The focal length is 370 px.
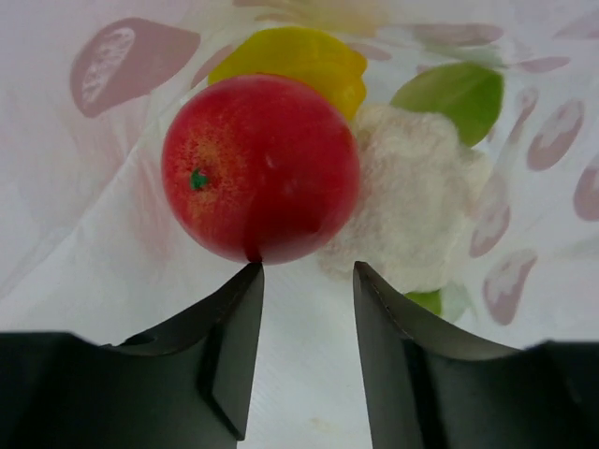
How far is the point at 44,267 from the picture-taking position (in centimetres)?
25.0

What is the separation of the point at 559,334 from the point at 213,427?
24.9cm

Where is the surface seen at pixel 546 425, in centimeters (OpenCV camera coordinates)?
(2.4, 1.9, 3.5)

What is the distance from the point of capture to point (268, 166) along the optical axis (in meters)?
0.12

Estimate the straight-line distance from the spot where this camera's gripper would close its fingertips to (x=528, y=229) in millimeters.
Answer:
171

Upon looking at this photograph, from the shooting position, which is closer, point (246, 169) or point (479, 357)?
point (479, 357)

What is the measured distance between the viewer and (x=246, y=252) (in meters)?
0.14

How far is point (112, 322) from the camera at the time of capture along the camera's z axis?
0.25 meters

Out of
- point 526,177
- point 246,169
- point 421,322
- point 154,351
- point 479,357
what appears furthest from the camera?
point 526,177

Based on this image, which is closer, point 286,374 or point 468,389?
point 468,389

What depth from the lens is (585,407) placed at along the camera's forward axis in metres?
0.03

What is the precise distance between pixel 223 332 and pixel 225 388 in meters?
0.01

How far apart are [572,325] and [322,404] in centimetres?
17.8

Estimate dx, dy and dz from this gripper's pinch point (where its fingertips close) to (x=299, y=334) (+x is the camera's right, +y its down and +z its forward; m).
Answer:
(-0.004, 0.058, 0.107)

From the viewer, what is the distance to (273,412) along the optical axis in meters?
0.26

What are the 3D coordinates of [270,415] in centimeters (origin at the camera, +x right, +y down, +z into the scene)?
(-2.5, 13.8, 26.2)

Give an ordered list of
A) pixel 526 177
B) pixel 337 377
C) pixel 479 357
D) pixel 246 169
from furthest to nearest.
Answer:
pixel 337 377, pixel 526 177, pixel 246 169, pixel 479 357

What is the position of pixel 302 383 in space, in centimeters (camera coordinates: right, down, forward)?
(-0.1, 11.3, 26.0)

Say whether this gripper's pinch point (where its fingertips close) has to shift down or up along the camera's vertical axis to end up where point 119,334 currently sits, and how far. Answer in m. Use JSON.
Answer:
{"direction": "down", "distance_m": 0.056}

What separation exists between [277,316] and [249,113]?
0.538 feet

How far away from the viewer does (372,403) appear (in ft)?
0.36

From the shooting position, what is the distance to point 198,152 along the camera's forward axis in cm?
12.6

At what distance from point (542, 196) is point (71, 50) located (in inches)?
12.63

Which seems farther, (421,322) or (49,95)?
(49,95)

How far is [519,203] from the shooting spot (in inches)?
9.25

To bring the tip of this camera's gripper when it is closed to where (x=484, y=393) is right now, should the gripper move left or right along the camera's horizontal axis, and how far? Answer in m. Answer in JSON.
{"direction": "right", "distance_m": 0.022}
